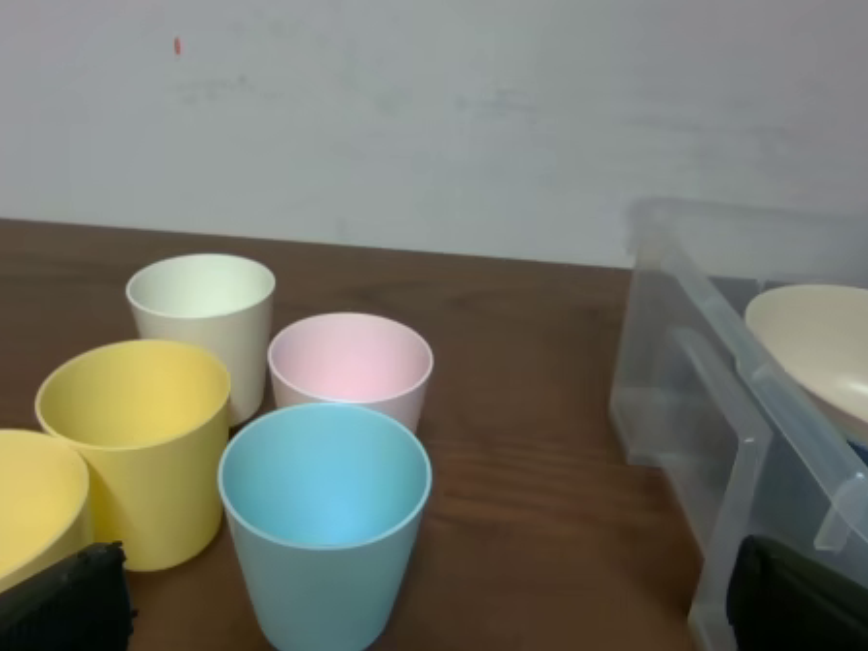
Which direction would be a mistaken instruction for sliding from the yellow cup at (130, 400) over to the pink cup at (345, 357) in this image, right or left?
left
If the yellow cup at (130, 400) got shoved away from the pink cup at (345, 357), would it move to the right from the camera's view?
no
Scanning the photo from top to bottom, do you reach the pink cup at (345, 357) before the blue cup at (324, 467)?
yes
